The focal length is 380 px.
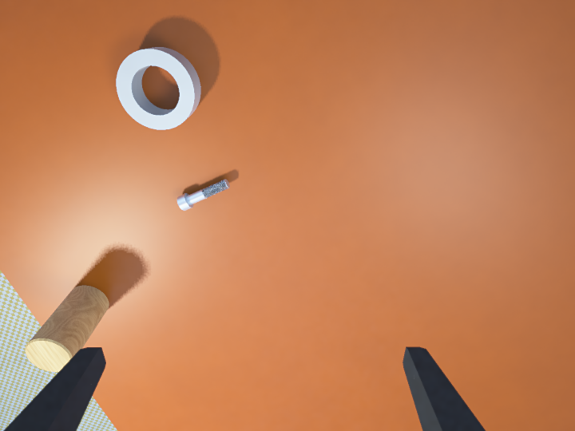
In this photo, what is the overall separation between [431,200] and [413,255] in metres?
0.05

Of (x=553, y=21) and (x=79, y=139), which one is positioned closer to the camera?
(x=553, y=21)

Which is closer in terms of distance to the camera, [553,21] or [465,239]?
[553,21]

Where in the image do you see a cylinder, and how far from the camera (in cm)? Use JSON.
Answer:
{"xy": [67, 328], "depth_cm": 30.8}

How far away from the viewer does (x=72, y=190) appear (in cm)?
30.9

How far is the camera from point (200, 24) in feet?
0.82

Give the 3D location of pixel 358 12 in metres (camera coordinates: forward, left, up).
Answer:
(0.246, -0.046, 0.131)

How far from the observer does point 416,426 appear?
43.6 centimetres

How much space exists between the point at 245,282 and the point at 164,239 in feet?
0.27

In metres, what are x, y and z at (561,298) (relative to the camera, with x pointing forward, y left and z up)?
(0.347, -0.250, -0.076)

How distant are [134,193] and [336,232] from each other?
0.555ft

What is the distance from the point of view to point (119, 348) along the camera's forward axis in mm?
390

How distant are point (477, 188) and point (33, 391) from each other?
2020 millimetres

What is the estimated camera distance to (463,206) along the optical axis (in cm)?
30.7

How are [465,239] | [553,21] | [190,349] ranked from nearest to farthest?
[553,21] → [465,239] → [190,349]

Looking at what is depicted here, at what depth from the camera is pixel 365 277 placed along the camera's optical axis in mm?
342

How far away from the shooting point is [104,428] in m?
1.77

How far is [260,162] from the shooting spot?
0.965ft

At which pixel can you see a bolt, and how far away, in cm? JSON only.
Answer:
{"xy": [201, 195], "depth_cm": 29.7}
